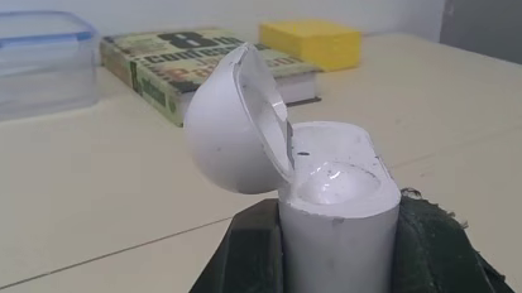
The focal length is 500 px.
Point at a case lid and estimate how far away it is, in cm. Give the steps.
Position in the image: (238, 131)
Endpoints: (213, 71), (265, 191)
Span in pixels = sqrt((265 - 213)^2 + (191 - 71)^2) = 131 px
Actual span ≈ 2.1 cm
Distance from the camera = focal length * actual span / span in pixels = 500 * 2.1 / 131 = 8.0 cm
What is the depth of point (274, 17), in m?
0.735
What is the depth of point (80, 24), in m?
0.488
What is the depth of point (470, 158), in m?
0.413
